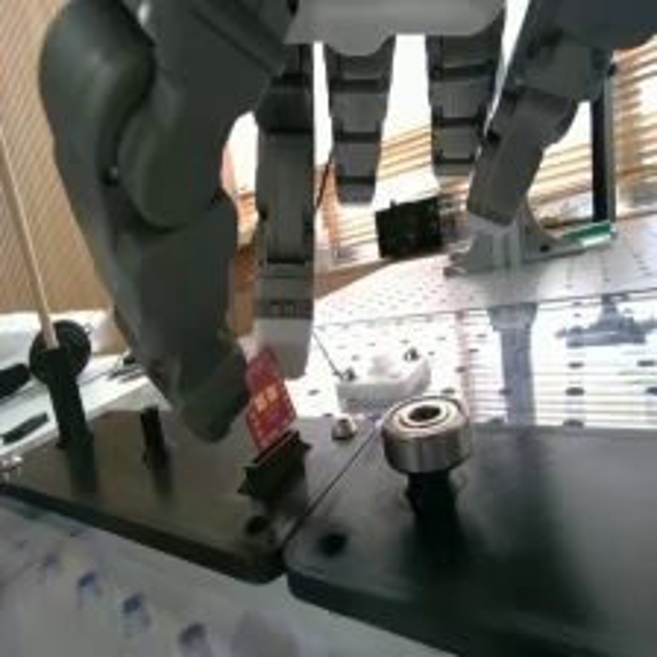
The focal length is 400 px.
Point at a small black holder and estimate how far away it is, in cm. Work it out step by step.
Position in the image: (283, 464)
Opposite edges: (245, 494), (303, 444)
Size in pixels = √((303 − 245)² + (494 − 444)²) = 77 px
Physical size ≈ 2.5 cm
Depth = focal length × physical size / size in pixels = 400 × 2.5 / 77 = 13.0 cm
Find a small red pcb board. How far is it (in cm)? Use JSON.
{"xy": [271, 426], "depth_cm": 13.6}
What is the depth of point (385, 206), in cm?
269.7
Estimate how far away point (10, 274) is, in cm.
205.9
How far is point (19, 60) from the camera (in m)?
2.162
